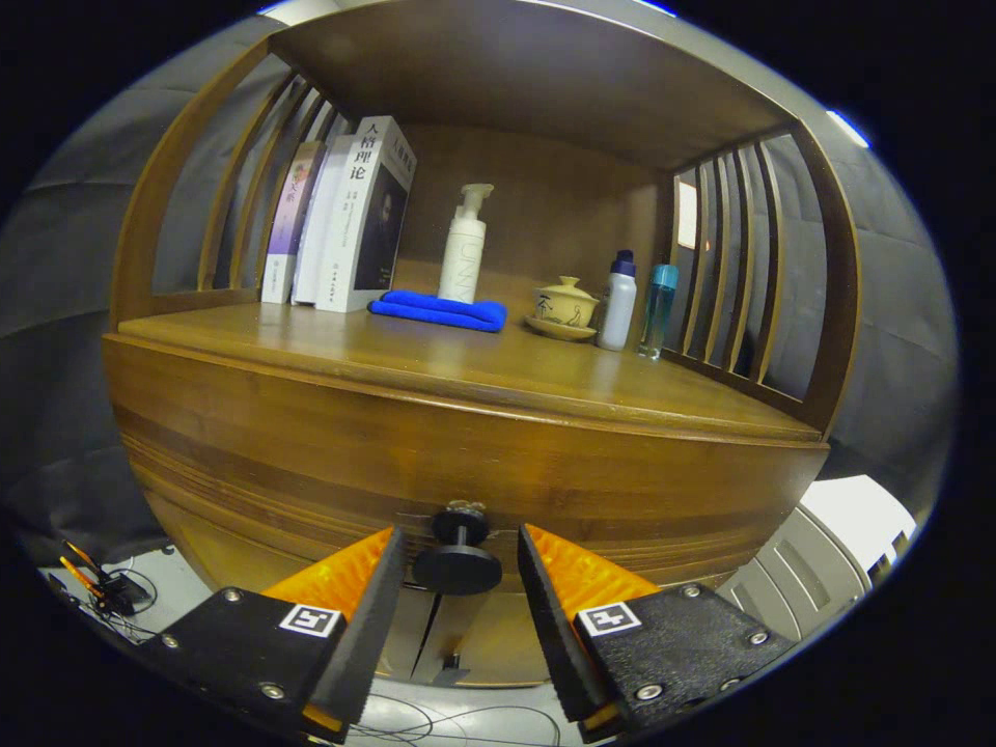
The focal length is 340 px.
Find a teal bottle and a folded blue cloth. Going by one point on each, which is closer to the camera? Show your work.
Teal bottle: at (658, 308), depth ≈ 36.7 cm
Folded blue cloth: at (439, 308), depth ≈ 32.9 cm
Comparison: 32.9 < 36.7
Closer: folded blue cloth
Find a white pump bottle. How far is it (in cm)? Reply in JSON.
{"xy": [465, 250], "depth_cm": 34.8}
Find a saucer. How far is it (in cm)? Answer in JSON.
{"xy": [561, 331], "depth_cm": 35.6}
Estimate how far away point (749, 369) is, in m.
0.238
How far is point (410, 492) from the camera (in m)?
0.146
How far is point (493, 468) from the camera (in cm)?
14.0
